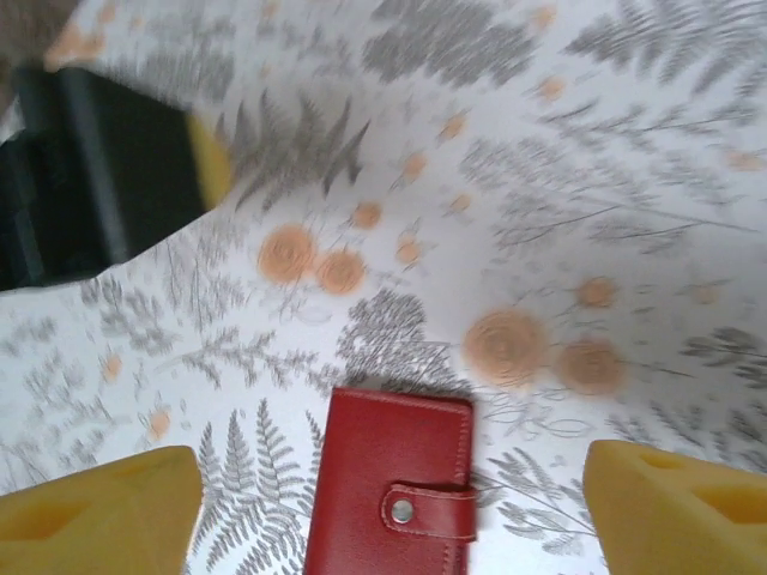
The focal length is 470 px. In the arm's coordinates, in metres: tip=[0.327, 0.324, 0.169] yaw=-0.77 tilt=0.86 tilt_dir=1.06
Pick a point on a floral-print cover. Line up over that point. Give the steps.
Floral-print cover: pixel (496, 203)
Spot straight below the gripper: (480, 469)
Gap right in the image ≈ 0.023 m
Gap up in the image ≈ 0.144 m
Image right, in the arm's axes = (cos(yaw), sin(yaw)) = (cos(-0.77), sin(-0.77)) = (0.718, -0.696)
Image up, in the arm's axes = (-sin(yaw), cos(yaw)) = (0.696, 0.718)
Move = gap right × image right + gap up × image up = 0.023 × (0.718, -0.696) + 0.144 × (0.696, 0.718) = (0.117, 0.087) m
Target = tip + move = (0.327, 0.324) + (0.117, 0.087) = (0.444, 0.411) m
Distance to move = √(0.117² + 0.087²) = 0.146 m
Lined up to begin with (within 0.02 m)? 0.146 ≥ 0.02, so no
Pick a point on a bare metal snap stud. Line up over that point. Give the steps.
Bare metal snap stud: pixel (403, 508)
Spot straight below the gripper: (480, 469)
Gap right in the image ≈ -0.035 m
Gap up in the image ≈ -0.016 m
Image right, in the arm's axes = (cos(yaw), sin(yaw)) = (cos(-0.77), sin(-0.77)) = (0.718, -0.696)
Image up, in the arm's axes = (-sin(yaw), cos(yaw)) = (0.696, 0.718)
Move = gap right × image right + gap up × image up = -0.035 × (0.718, -0.696) + (-0.016) × (0.696, 0.718) = (-0.036, 0.013) m
Target = tip + move = (0.327, 0.324) + (-0.036, 0.013) = (0.291, 0.337) m
Distance to move = √((-0.036)² + 0.013²) = 0.038 m
Lined up to begin with (within 0.02 m)? 0.038 ≥ 0.02, so no
